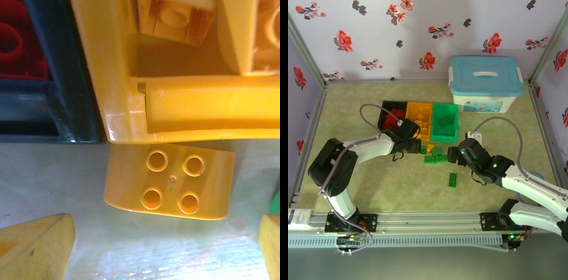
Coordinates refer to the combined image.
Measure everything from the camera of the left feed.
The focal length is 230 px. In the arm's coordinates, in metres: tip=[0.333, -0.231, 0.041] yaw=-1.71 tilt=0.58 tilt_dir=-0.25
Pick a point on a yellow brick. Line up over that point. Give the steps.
Yellow brick: pixel (169, 186)
Going straight down, the gripper lands at: (165, 209)
Offset right in the picture ≈ 0.001 m
Offset up in the picture ≈ 0.009 m
Picture right, in the arm's axes = (cos(yaw), sin(yaw)) = (cos(-1.71), sin(-1.71)) = (-0.139, -0.990)
Picture up, in the arm's axes = (-sin(yaw), cos(yaw)) = (0.990, -0.139)
Move = offset right × picture right + offset up × picture up = 0.001 × (-0.139, -0.990) + 0.009 × (0.990, -0.139) = (0.009, -0.002) m
Target = tip + move = (0.333, -0.231) + (0.009, -0.002) = (0.342, -0.233) m
Length of the move = √(0.009² + (-0.002)²) = 0.009 m
Already lined up (within 0.02 m)? 0.009 < 0.02, so yes
